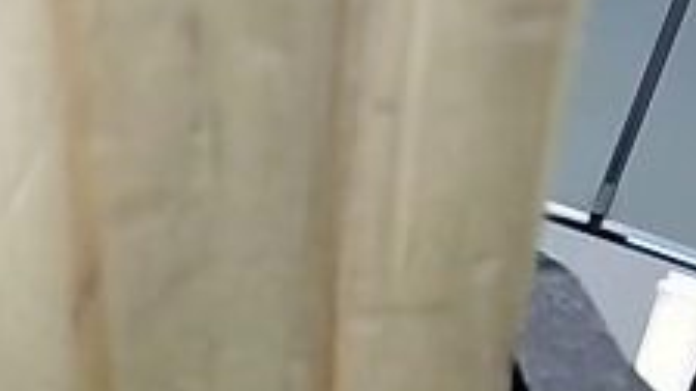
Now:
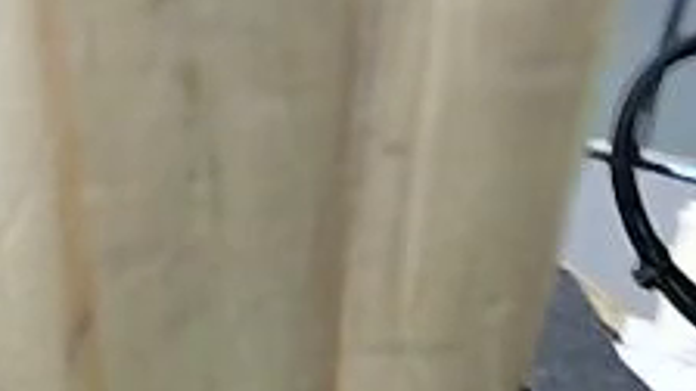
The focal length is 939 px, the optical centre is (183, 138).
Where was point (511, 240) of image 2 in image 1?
moved
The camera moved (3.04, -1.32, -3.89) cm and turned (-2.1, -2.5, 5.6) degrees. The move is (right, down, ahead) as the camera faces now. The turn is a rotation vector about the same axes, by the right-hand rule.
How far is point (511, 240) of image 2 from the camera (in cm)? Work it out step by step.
Match in image 1: it moved, so can't triangulate
Depth: about 5.1 cm
